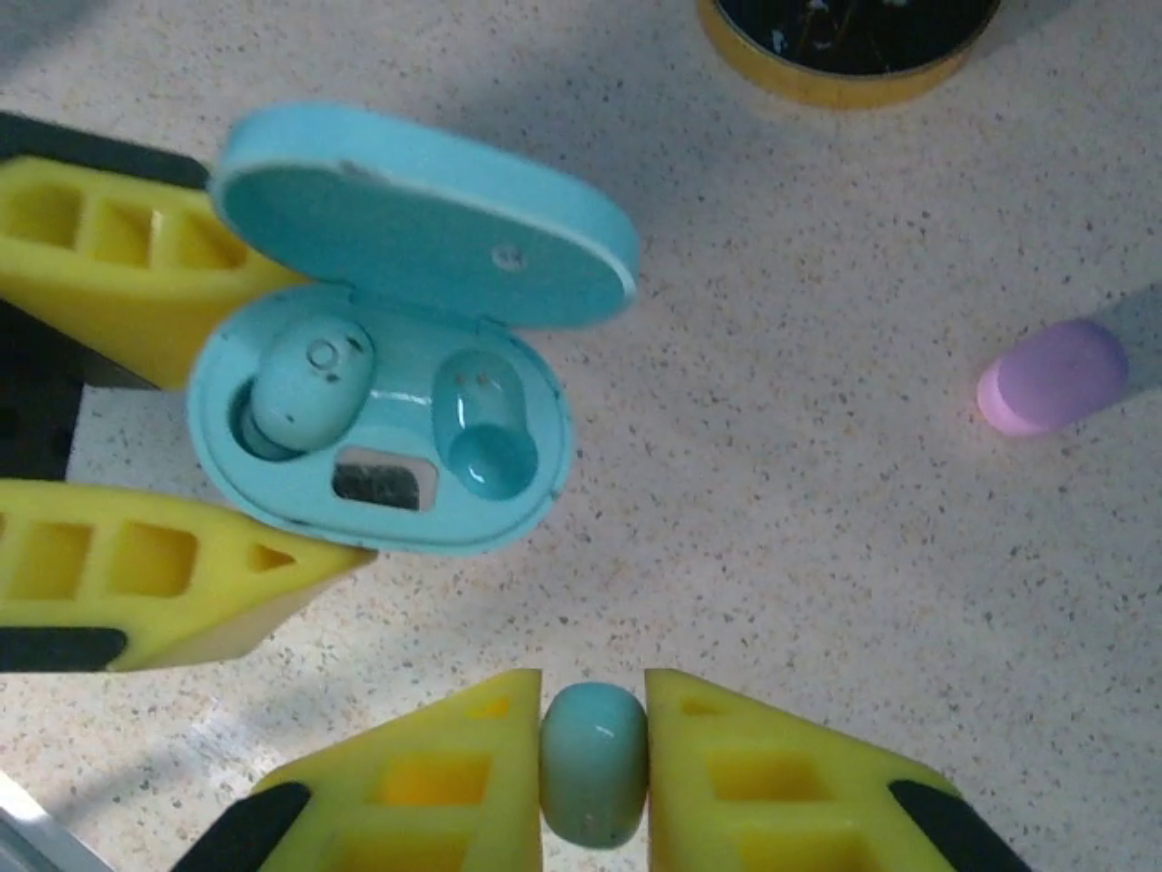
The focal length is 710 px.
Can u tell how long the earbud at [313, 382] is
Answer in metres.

0.023

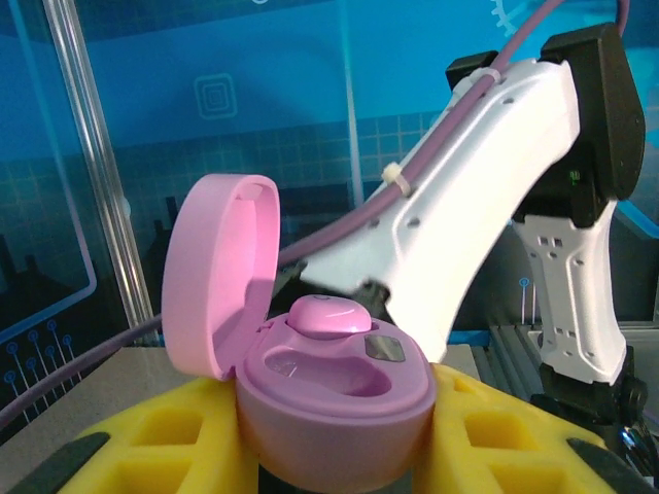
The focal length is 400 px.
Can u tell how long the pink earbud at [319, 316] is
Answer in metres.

0.018

